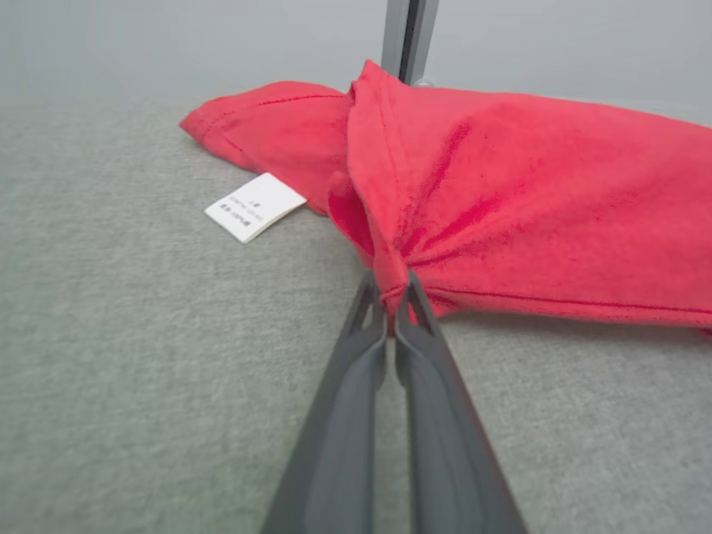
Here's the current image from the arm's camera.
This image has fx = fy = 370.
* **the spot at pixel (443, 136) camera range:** 4.6 inches
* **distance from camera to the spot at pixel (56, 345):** 4.7 inches
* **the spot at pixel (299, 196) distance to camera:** 6.2 inches
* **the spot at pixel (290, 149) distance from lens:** 6.5 inches
